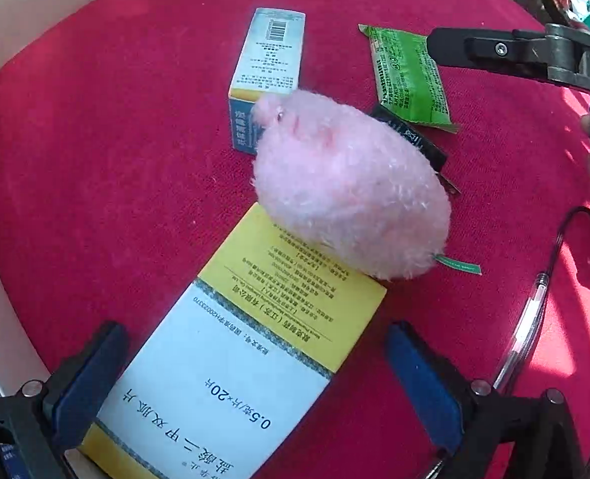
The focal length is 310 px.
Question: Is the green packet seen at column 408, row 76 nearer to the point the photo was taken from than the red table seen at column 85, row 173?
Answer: no

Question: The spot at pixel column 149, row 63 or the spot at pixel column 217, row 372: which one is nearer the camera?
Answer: the spot at pixel column 217, row 372

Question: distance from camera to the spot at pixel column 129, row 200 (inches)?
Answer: 4.9 in

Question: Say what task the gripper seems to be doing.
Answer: Picking up an item from a cluttered surface

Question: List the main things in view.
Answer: A pink plush toy, a yellow and white medicine box, a smaller blue, white and yellow box, a green packet, a small black item, a clear pen-like object, a black cable and parts of black grippers are in view on a red surface.

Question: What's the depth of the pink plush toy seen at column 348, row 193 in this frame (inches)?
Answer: 2.7 in

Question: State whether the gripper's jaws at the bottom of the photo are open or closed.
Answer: Open

